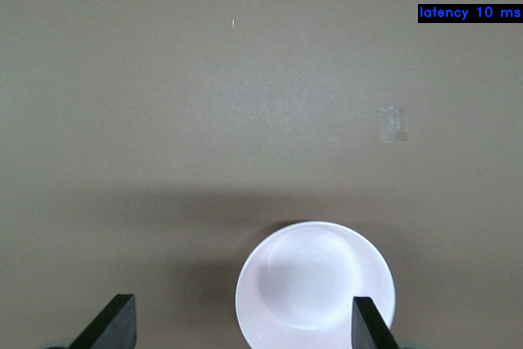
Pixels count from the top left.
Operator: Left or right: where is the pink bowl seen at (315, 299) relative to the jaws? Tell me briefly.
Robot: Confirmed: right.
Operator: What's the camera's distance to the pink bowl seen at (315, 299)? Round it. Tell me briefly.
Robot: Looks like 32 centimetres.
